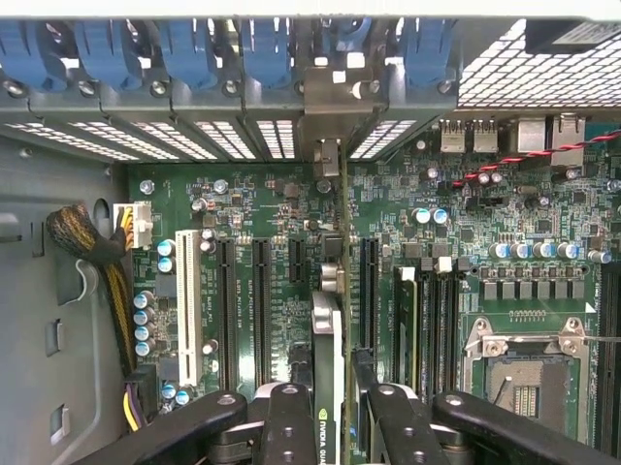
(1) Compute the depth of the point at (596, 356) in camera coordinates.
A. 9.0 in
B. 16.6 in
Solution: A. 9.0 in
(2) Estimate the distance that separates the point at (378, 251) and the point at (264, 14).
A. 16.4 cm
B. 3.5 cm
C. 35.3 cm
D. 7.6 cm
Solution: A. 16.4 cm
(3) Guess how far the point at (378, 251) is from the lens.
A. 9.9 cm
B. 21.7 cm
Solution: B. 21.7 cm
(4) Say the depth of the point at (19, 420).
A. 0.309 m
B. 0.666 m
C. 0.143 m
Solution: C. 0.143 m
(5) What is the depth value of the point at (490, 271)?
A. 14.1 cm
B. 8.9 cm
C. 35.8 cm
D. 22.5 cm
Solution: D. 22.5 cm
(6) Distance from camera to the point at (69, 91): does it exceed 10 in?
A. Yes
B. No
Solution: B. No
